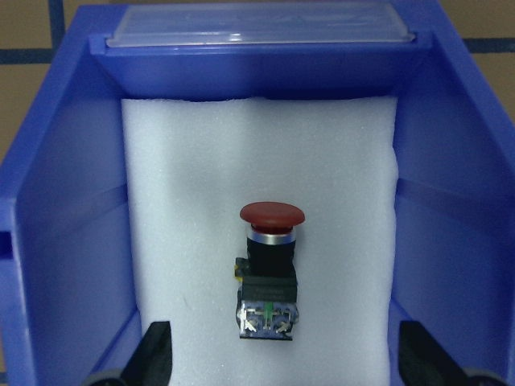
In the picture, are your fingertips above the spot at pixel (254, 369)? yes
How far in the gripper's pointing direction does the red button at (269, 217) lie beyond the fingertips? 2.0 in
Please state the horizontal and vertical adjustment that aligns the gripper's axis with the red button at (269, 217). 0.3 in to the left, 1.6 in up
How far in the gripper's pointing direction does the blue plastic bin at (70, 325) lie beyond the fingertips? 0.4 in
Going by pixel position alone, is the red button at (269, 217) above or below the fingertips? above
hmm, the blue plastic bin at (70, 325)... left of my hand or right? left
